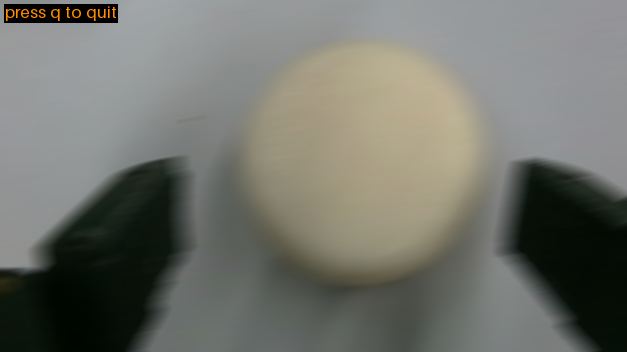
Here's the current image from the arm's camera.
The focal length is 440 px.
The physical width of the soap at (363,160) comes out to 6.0 centimeters.
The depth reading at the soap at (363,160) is 10.9 centimeters.
